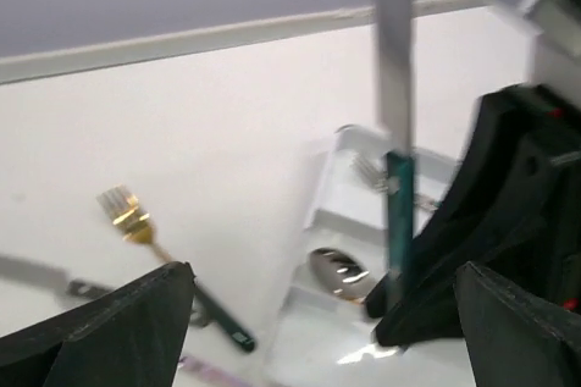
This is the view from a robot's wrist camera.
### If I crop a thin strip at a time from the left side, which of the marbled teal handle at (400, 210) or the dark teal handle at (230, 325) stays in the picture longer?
the marbled teal handle

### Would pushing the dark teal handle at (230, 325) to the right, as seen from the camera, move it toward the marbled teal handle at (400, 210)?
yes

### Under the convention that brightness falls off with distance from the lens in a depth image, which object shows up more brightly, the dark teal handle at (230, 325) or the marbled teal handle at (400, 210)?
the marbled teal handle

